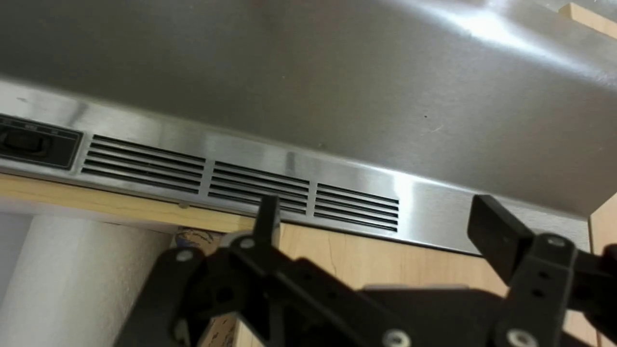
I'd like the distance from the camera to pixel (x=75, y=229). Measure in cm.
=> Looks like 36.3cm.
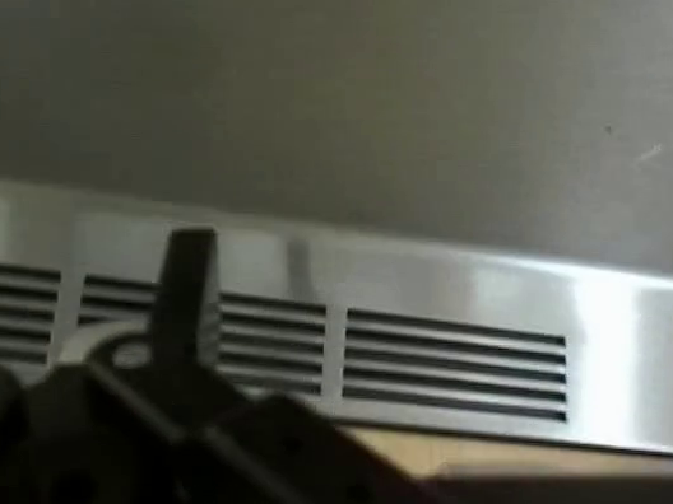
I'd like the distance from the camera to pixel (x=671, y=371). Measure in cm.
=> Looks like 34.8cm.
